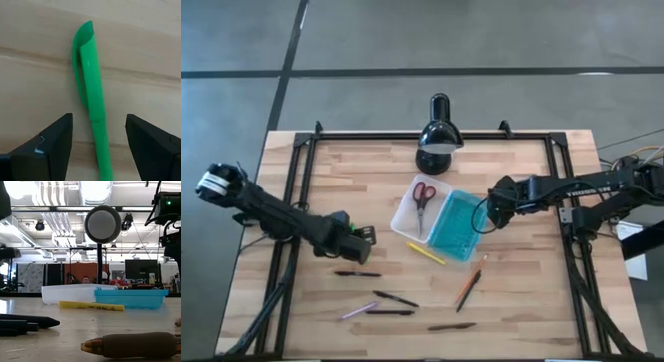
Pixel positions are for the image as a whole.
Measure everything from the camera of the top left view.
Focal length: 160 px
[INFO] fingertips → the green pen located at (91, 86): 0.9 inches
